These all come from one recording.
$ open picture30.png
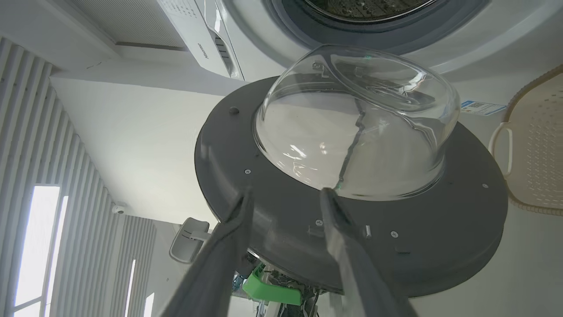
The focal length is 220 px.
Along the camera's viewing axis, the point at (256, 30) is 379 millimeters out.
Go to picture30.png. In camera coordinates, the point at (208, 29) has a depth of 399 millimeters.
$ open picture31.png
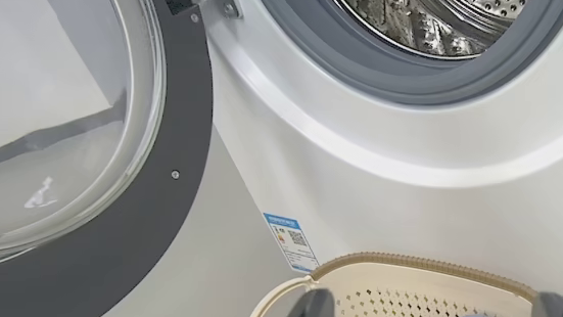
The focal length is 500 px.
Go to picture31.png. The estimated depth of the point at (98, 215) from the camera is 504 millimeters.
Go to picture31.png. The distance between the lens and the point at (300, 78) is 533 millimeters.
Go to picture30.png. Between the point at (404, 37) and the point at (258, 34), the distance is 258 millimeters.
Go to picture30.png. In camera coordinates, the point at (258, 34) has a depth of 386 millimeters.
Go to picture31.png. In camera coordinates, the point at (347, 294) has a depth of 564 millimeters.
